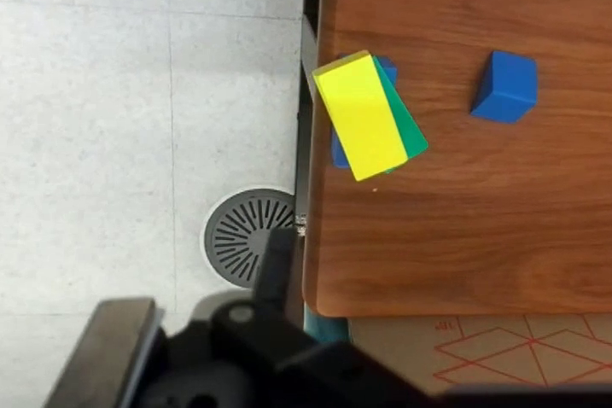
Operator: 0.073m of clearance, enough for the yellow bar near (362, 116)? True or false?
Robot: True.
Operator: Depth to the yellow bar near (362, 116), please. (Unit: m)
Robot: Close to 0.307m.
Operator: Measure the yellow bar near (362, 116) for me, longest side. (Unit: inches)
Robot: 2.4in end to end.
